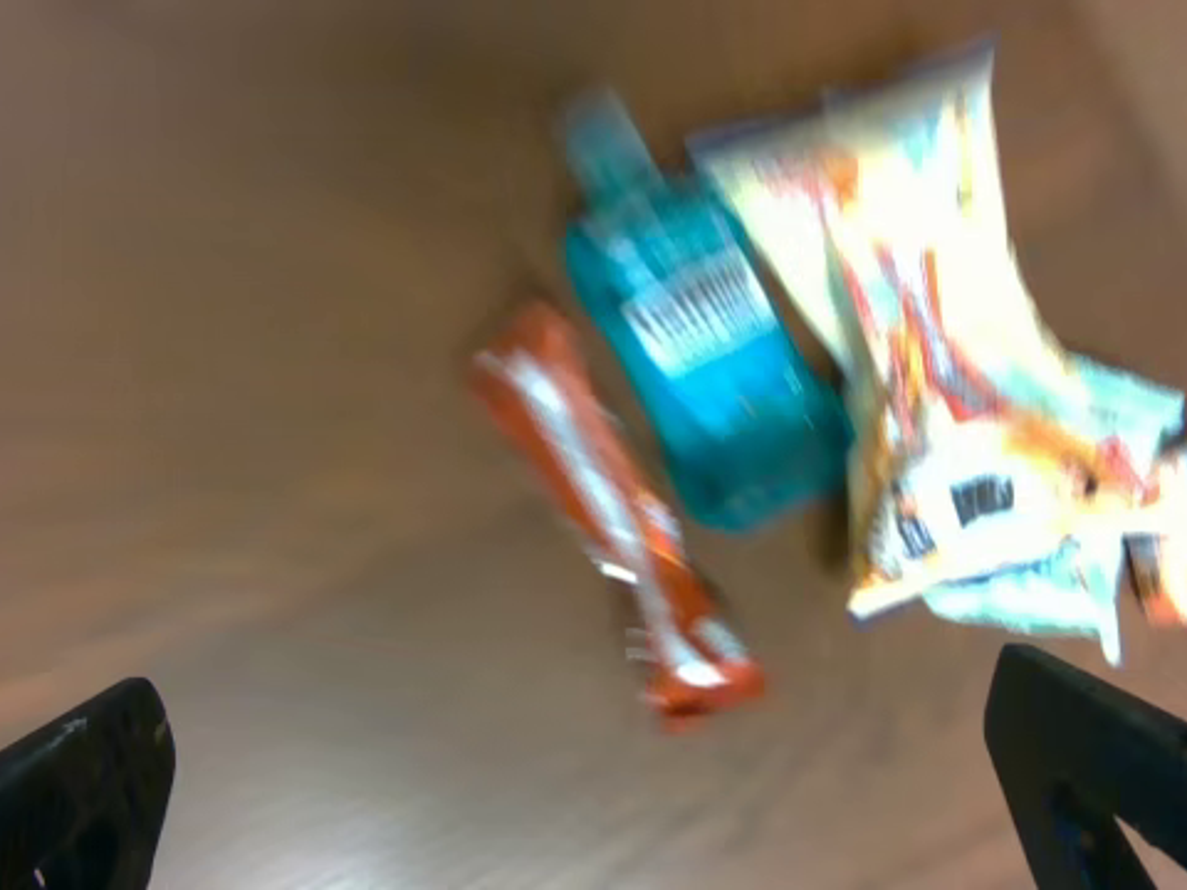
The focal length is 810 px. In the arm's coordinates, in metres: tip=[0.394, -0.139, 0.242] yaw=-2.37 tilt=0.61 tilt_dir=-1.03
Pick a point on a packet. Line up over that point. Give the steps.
Packet: at (530, 372)
Where the gripper would land: (469, 617)
Offset right in the picture ~ 0.024 m
Offset up in the picture ~ 0.108 m
Picture right, in the arm's axes = (cos(yaw), sin(yaw)) = (cos(-2.37), sin(-2.37)) = (-0.717, -0.697)
Picture up, in the arm's axes = (-sin(yaw), cos(yaw)) = (0.697, -0.717)
Move = offset right * picture right + offset up * picture up = 0.024 * (-0.717, -0.697) + 0.108 * (0.697, -0.717) = (0.058, -0.094) m
Goal = tip + move = (0.394, -0.139) + (0.058, -0.094) = (0.452, -0.233) m
Distance to move = sqrt(0.058**2 + (-0.094)**2) = 0.110 m
Lined up to begin with (within 0.02 m)? 0.110 >= 0.02, so no
